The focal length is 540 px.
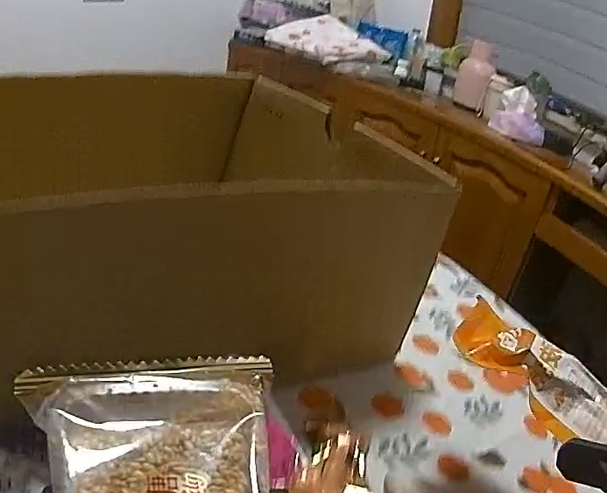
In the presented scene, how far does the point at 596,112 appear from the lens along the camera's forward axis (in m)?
1.567

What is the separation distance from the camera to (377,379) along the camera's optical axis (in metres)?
0.319

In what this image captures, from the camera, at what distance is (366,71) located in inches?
72.57

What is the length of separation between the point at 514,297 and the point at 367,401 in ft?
4.179

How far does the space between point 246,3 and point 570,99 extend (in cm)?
135.6

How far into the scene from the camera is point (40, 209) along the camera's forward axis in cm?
16.1

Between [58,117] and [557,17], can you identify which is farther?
[557,17]

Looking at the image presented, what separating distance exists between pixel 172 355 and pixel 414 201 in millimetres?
139

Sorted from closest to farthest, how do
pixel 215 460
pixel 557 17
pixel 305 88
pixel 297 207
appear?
pixel 215 460 < pixel 297 207 < pixel 557 17 < pixel 305 88

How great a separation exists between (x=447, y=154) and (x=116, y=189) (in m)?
1.272

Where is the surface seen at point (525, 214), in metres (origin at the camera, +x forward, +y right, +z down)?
(1.354, 0.595, -0.107)

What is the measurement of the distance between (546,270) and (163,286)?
1.465 metres

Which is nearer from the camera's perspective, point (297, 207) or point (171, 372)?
point (171, 372)

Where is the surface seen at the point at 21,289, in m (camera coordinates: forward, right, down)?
(0.171, -0.099, 0.013)

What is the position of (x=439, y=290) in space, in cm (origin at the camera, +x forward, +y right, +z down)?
(44.4, 11.5, 3.2)

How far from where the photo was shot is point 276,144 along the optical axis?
16.36 inches

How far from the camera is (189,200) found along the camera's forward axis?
19.3 centimetres

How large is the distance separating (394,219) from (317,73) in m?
1.742

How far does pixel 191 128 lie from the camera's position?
0.431m

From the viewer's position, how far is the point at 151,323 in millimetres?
214

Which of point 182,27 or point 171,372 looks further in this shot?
point 182,27

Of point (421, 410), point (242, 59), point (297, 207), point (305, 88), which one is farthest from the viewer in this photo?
point (242, 59)

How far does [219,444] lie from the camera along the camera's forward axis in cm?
11.3
